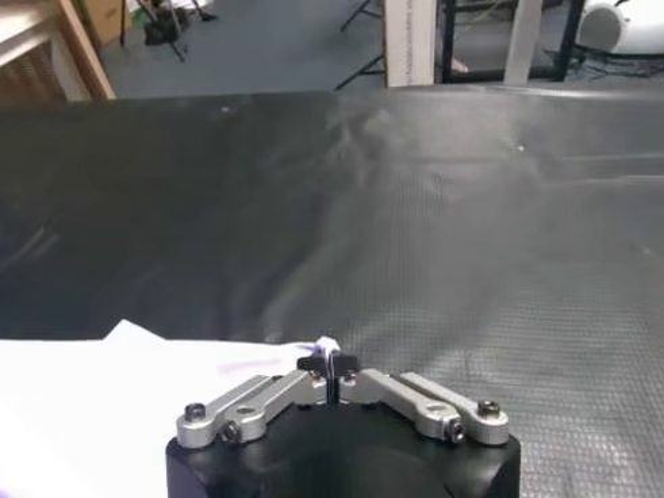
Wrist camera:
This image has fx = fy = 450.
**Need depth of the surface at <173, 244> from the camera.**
31.5 centimetres.

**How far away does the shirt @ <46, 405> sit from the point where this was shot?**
24.0 centimetres.

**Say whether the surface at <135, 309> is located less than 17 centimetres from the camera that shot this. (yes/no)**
No.

